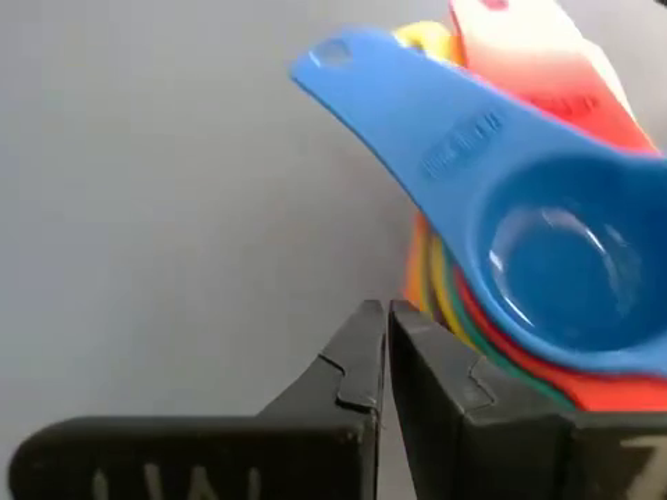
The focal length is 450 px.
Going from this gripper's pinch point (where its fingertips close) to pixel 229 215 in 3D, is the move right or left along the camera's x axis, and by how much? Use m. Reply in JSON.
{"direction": "left", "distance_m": 0.055}

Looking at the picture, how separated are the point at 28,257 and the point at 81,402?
0.188 ft

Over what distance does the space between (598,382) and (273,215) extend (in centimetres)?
12.2

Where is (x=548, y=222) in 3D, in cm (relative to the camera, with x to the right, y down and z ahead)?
(5.6, -0.7, 11.6)

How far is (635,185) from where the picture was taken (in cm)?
10.5

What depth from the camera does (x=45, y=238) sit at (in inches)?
6.80

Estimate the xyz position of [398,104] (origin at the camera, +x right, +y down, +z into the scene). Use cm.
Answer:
(1.7, -3.9, 11.9)

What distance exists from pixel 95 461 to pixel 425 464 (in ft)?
0.176

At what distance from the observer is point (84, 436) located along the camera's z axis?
0.036 meters

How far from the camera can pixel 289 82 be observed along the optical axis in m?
0.198

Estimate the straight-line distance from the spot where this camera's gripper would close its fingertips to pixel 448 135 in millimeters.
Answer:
51

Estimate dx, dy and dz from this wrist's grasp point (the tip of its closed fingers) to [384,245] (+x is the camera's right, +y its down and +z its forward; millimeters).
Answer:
(5, -20, 65)

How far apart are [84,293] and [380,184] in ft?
0.388

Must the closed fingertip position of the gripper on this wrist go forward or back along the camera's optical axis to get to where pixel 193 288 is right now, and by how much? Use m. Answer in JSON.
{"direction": "forward", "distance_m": 0.060}

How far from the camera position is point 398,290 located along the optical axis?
0.550 feet

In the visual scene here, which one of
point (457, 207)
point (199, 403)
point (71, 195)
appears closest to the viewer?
point (457, 207)

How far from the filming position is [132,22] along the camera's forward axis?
0.686 feet

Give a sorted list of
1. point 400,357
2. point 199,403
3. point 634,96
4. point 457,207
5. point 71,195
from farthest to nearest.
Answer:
point 634,96
point 71,195
point 199,403
point 457,207
point 400,357

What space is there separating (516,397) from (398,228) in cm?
11.8

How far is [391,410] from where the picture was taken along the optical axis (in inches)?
6.01

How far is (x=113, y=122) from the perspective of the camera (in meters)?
0.190

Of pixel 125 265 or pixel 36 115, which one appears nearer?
pixel 125 265

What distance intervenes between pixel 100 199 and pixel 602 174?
0.564 ft

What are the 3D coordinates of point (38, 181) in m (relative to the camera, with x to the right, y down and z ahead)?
(-0.116, -0.027, 0.181)

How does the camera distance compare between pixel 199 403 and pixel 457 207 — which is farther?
pixel 199 403

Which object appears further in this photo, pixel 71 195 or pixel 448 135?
pixel 71 195

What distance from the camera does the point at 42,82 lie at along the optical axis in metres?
0.197
